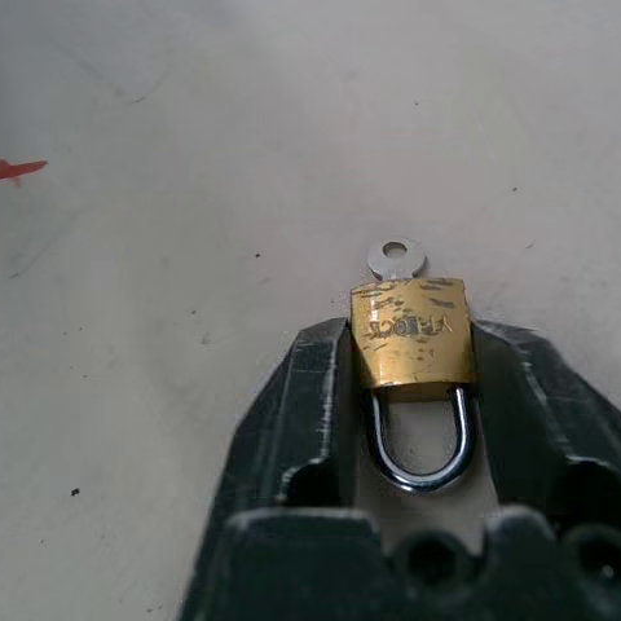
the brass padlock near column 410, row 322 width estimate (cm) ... 2
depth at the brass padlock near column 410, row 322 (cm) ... 10
